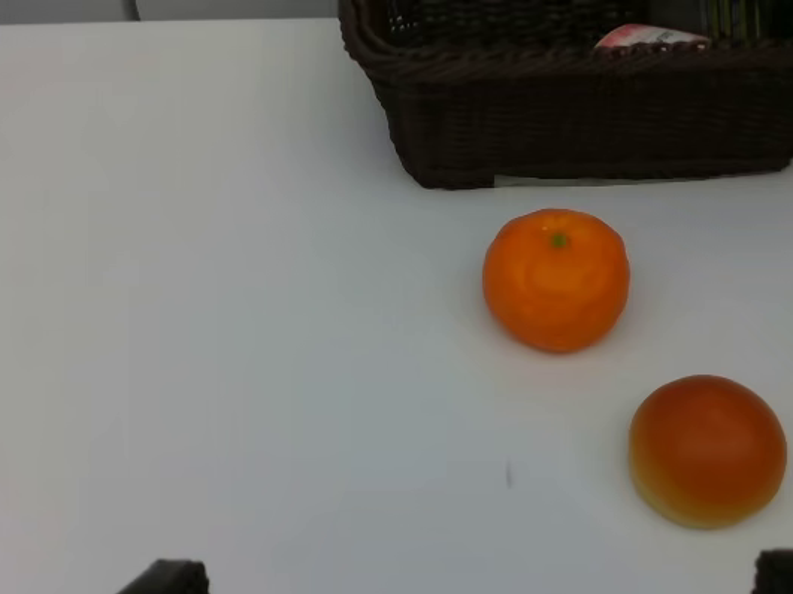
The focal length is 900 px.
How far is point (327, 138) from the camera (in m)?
0.526
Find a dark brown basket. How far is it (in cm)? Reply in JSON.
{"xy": [495, 88], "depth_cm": 44.0}
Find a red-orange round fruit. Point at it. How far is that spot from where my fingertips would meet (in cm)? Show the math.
Where the fingertips would meet: pixel (479, 584), depth ≈ 12.4 cm
Red-orange round fruit: pixel (557, 264), depth ≈ 41.4 cm
Forward = object depth - fingertip depth = 41.4 - 12.4 = 29.0 cm
Right of the fingertips ≈ 4.4 cm
Down from the fingertips ≈ -7.5 cm
Straight-line distance = √(forward² + right² + down²) = √(29.0² + 4.4² + (-7.5)²) = 30.3 cm
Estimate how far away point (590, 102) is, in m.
0.451
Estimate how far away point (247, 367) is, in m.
0.426
